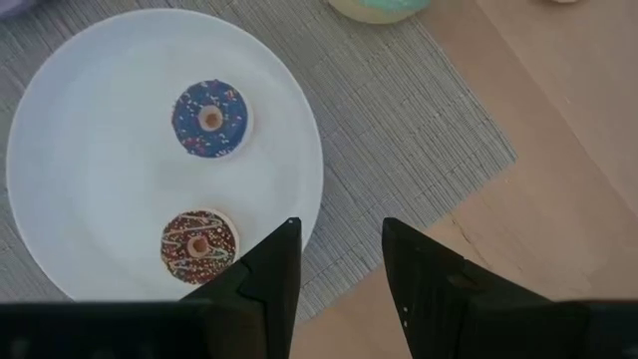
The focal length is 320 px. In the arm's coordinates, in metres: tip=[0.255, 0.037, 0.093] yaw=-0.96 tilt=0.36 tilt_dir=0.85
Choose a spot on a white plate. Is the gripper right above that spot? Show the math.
White plate: pixel (91, 170)
Where the gripper would land: (349, 207)
Error right in the image ≈ -0.168 m
Error up in the image ≈ 0.024 m
Image right, in the arm's axes = (cos(yaw), sin(yaw)) = (cos(-0.96), sin(-0.96)) = (0.574, -0.819)
Image up, in the arm's axes = (-sin(yaw), cos(yaw)) = (0.819, 0.574)
Move = error right · image right + error up · image up = -0.168 · (0.574, -0.819) + 0.024 · (0.819, 0.574) = (-0.077, 0.151) m
New position = tip + move = (0.255, 0.037) + (-0.077, 0.151) = (0.178, 0.188) m
Length of the move = √((-0.077)² + 0.151²) = 0.169 m
Lined up (within 0.02 m)? 0.169 ≥ 0.02, so no
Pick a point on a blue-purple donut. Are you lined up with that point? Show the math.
Blue-purple donut: pixel (210, 119)
Where the gripper would land: (349, 207)
Error right in the image ≈ -0.083 m
Error up in the image ≈ 0.054 m
Image right, in the arm's axes = (cos(yaw), sin(yaw)) = (cos(-0.96), sin(-0.96)) = (0.574, -0.819)
Image up, in the arm's axes = (-sin(yaw), cos(yaw)) = (0.819, 0.574)
Move = error right · image right + error up · image up = -0.083 · (0.574, -0.819) + 0.054 · (0.819, 0.574) = (-0.003, 0.099) m
New position = tip + move = (0.255, 0.037) + (-0.003, 0.099) = (0.252, 0.136) m
Length of the move = √((-0.003)² + 0.099²) = 0.099 m
Lined up (within 0.02 m)? 0.099 ≥ 0.02, so no
